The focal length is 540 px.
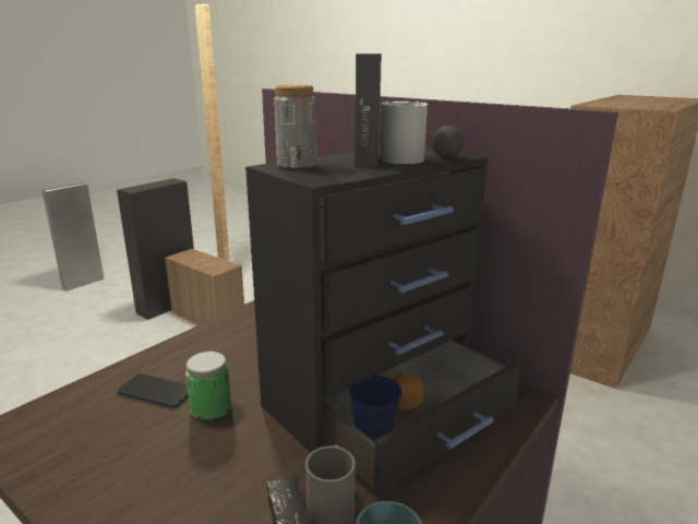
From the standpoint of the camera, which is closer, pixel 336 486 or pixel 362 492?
pixel 336 486

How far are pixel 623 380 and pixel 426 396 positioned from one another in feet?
4.976

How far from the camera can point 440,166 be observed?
35.77 inches

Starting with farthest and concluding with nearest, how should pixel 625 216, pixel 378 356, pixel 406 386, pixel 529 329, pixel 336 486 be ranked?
pixel 625 216, pixel 529 329, pixel 406 386, pixel 378 356, pixel 336 486

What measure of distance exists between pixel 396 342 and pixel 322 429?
197mm

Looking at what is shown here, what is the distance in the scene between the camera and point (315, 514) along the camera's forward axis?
77.0 cm

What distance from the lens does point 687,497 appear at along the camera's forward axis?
1.633m

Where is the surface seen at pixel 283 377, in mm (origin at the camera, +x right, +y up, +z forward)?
(-118, -206, 958)

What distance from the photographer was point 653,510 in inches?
62.43

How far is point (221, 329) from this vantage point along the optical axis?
1357 millimetres

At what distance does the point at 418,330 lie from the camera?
98.3cm

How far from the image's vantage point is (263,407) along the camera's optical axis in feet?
3.470

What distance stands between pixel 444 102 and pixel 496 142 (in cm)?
13.7

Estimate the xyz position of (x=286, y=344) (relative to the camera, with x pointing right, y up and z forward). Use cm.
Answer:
(-10.8, -14.1, 92.0)

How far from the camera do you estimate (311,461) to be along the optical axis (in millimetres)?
792

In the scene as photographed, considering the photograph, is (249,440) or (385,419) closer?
(385,419)

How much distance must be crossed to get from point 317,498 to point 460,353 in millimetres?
470
